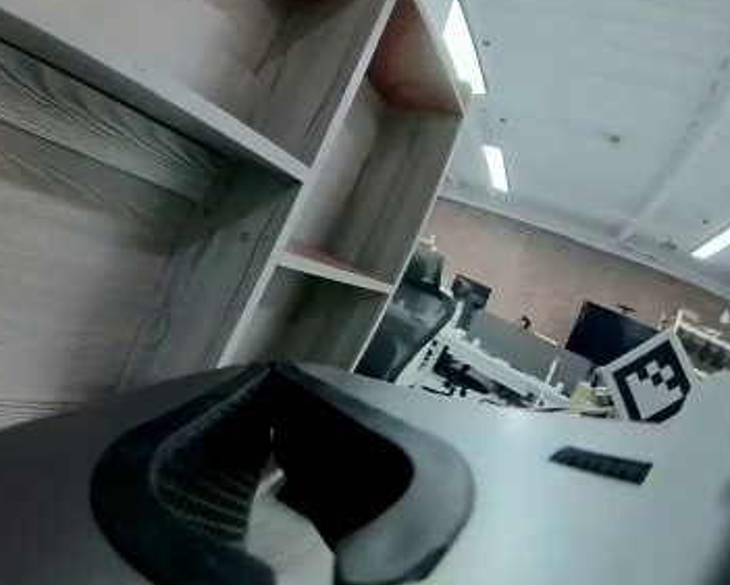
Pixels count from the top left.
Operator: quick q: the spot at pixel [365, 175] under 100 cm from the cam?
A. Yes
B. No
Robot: A
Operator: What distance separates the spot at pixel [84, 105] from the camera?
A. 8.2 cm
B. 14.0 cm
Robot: B
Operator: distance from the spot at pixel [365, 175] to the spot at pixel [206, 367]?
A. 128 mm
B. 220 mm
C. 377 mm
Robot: C
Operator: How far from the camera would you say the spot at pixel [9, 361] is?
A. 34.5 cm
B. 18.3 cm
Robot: B
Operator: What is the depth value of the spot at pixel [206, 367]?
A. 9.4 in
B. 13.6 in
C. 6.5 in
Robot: A
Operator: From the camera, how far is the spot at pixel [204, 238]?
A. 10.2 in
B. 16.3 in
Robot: A
